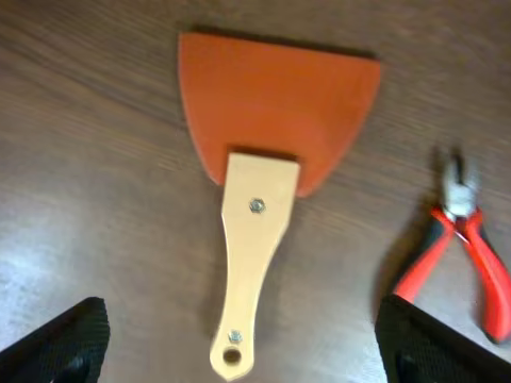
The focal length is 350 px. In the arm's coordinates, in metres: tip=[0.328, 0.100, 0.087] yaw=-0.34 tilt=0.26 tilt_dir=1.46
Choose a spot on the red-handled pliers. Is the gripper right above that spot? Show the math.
Red-handled pliers: pixel (458, 216)
Going straight down, the gripper lands at: (252, 226)
Gap right in the image ≈ 0.105 m
Gap up in the image ≈ 0.005 m
Image right, in the arm's axes = (cos(yaw), sin(yaw)) = (cos(-0.34), sin(-0.34)) = (0.943, -0.333)
Image up, in the arm's axes = (-sin(yaw), cos(yaw)) = (0.333, 0.943)
Move = gap right * image right + gap up * image up = 0.105 * (0.943, -0.333) + 0.005 * (0.333, 0.943) = (0.101, -0.030) m
New position = tip + move = (0.328, 0.100) + (0.101, -0.030) = (0.429, 0.070) m
Length of the move = sqrt(0.101^2 + (-0.030)^2) = 0.105 m
Lined up (within 0.02 m)? 0.105 >= 0.02, so no
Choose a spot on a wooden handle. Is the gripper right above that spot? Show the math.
Wooden handle: pixel (261, 180)
Going straight down, the gripper lands at: (252, 226)
Gap right in the image ≈ 0.004 m
Gap up in the image ≈ 0.024 m
Image right, in the arm's axes = (cos(yaw), sin(yaw)) = (cos(-0.34), sin(-0.34)) = (0.943, -0.333)
Image up, in the arm's axes = (-sin(yaw), cos(yaw)) = (0.333, 0.943)
Move = gap right * image right + gap up * image up = 0.004 * (0.943, -0.333) + 0.024 * (0.333, 0.943) = (0.012, 0.021) m
New position = tip + move = (0.328, 0.100) + (0.012, 0.021) = (0.340, 0.121) m
Length of the move = sqrt(0.012^2 + 0.021^2) = 0.024 m
Lined up (within 0.02 m)? 0.024 >= 0.02, so no
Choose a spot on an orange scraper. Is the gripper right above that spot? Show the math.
Orange scraper: pixel (278, 99)
Going straight down, the gripper lands at: (252, 226)
Gap right in the image ≈ 0.012 m
Gap up in the image ≈ 0.063 m
Image right, in the arm's axes = (cos(yaw), sin(yaw)) = (cos(-0.34), sin(-0.34)) = (0.943, -0.333)
Image up, in the arm's axes = (-sin(yaw), cos(yaw)) = (0.333, 0.943)
Move = gap right * image right + gap up * image up = 0.012 * (0.943, -0.333) + 0.063 * (0.333, 0.943) = (0.032, 0.055) m
New position = tip + move = (0.328, 0.100) + (0.032, 0.055) = (0.360, 0.155) m
Length of the move = sqrt(0.032^2 + 0.055^2) = 0.064 m
Lined up (within 0.02 m)? 0.064 >= 0.02, so no
